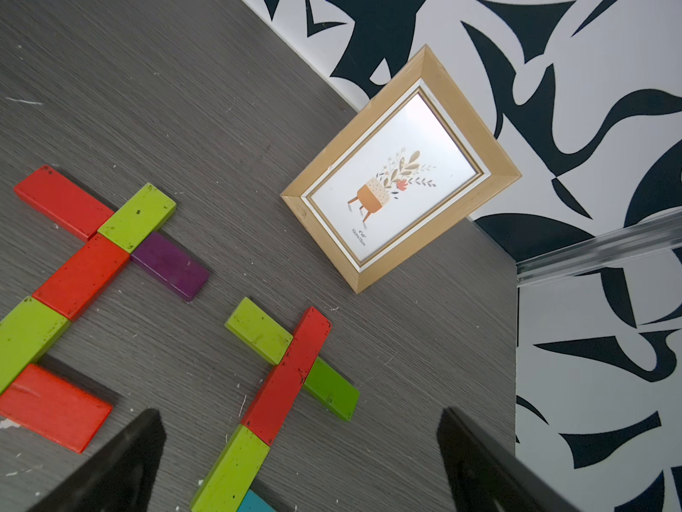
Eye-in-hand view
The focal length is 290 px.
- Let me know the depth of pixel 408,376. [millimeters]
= 358
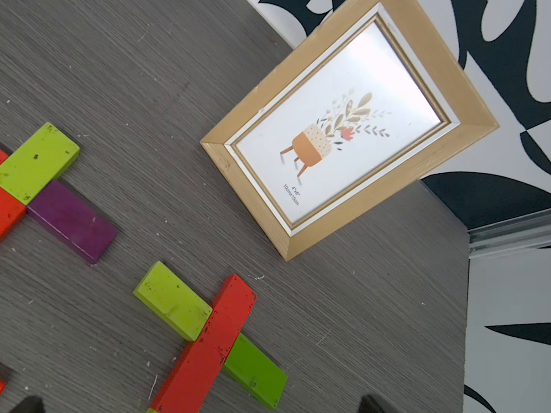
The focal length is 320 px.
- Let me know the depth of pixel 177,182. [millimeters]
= 291
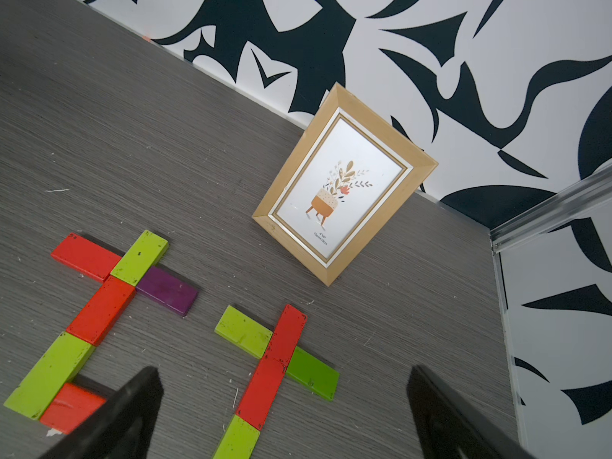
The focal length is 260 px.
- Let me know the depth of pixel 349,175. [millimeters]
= 318
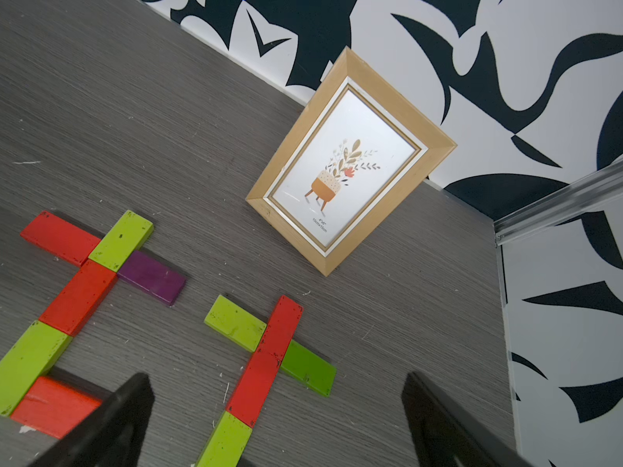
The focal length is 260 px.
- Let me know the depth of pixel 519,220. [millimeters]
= 552
